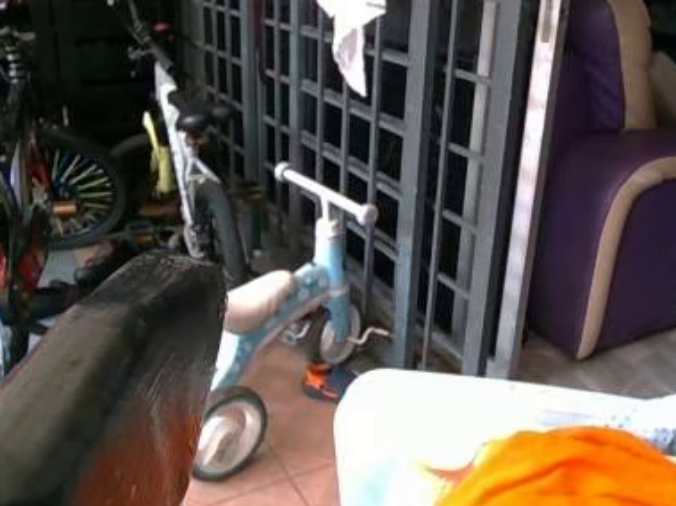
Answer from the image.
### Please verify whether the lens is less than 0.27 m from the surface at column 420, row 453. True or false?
false

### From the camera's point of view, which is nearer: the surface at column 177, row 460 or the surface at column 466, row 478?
surface at column 177, row 460

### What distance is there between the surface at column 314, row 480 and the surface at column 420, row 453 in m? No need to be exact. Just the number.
0.9

